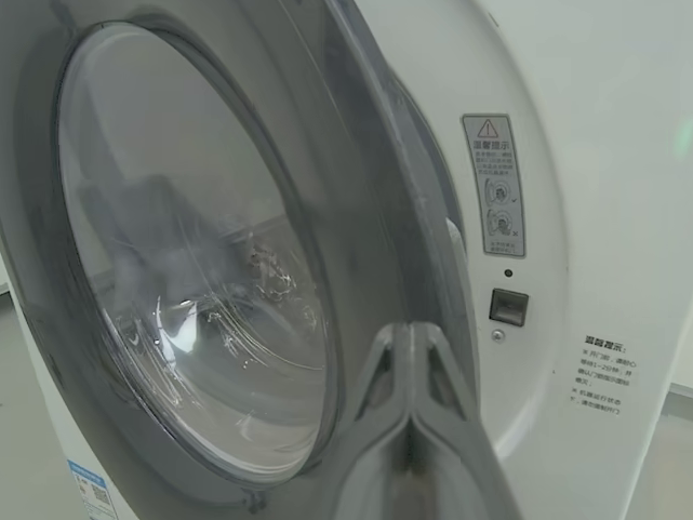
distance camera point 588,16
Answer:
0.202 m
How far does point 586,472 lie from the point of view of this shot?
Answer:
0.277 m
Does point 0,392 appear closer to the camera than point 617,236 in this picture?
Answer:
nope
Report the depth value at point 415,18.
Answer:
0.247 m
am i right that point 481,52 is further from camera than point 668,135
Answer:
yep
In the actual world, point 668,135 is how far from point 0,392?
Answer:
1.034 m
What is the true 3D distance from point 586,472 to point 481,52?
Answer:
0.225 m
